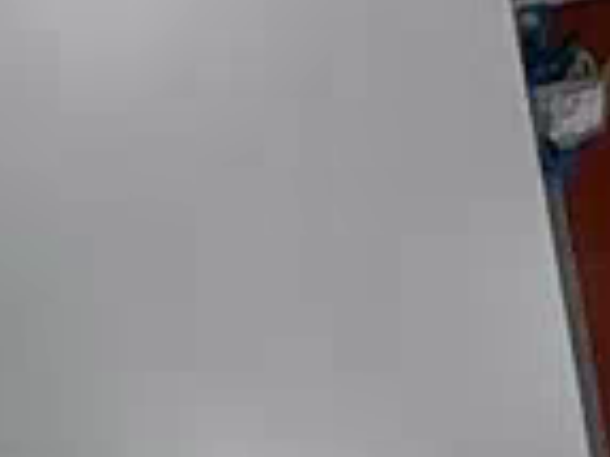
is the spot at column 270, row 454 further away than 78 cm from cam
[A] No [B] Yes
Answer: A
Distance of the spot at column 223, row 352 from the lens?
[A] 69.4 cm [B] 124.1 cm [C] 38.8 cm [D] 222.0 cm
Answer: C
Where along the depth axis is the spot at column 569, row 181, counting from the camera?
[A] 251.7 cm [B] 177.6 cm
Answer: A
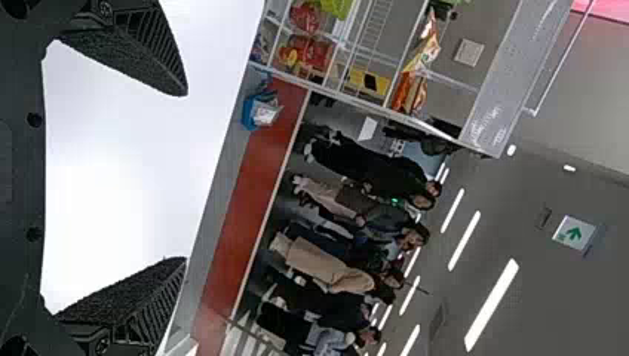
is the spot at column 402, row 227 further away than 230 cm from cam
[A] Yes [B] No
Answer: A
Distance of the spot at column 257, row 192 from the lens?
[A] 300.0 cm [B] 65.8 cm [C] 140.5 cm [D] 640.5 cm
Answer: A
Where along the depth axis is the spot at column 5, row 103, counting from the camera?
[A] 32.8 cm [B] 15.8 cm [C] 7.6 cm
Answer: C
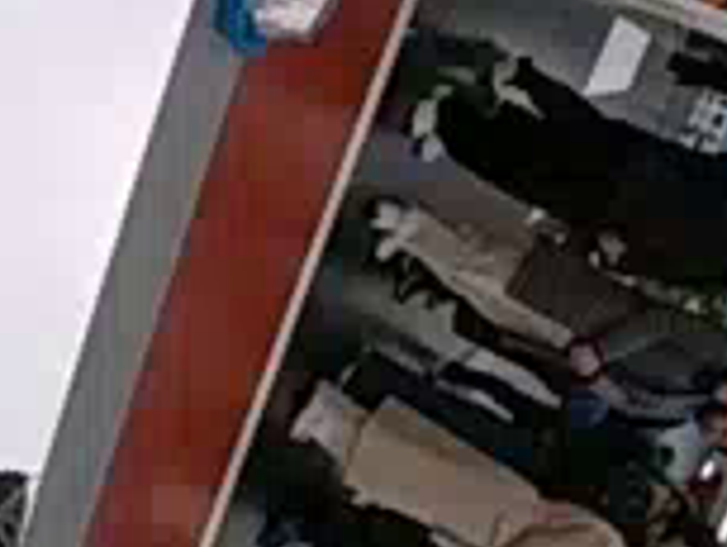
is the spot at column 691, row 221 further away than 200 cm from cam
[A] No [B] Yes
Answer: B
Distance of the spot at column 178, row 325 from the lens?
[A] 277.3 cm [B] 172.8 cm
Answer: A
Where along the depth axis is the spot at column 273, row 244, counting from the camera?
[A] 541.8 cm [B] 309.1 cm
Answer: B
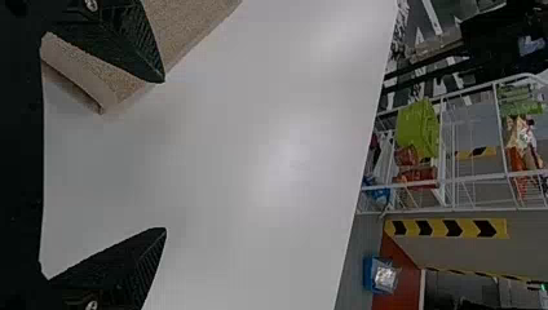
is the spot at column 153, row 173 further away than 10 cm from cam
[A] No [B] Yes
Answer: B
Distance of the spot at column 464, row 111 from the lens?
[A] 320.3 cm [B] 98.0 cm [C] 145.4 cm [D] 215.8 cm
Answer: D
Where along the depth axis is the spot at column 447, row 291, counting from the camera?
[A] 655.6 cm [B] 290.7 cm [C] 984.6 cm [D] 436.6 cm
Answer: B
